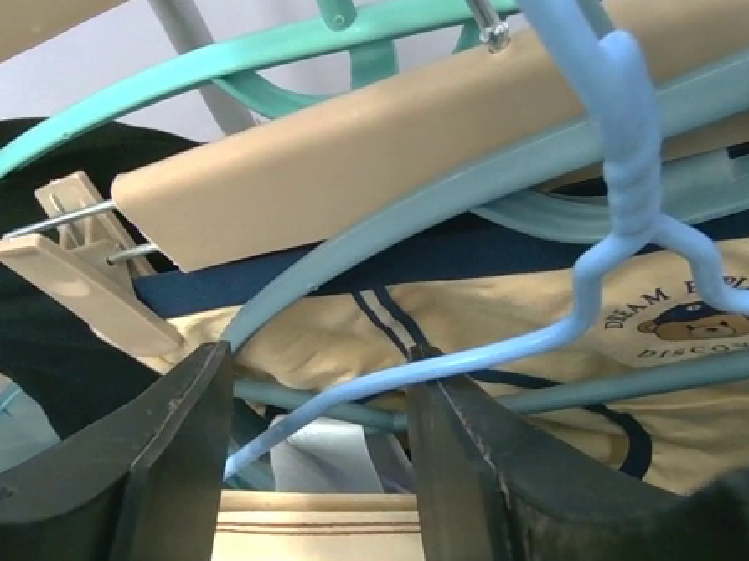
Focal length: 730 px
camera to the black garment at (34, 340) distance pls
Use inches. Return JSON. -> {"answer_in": 9.8}
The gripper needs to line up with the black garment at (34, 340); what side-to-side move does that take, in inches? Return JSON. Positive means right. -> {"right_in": -3.9}
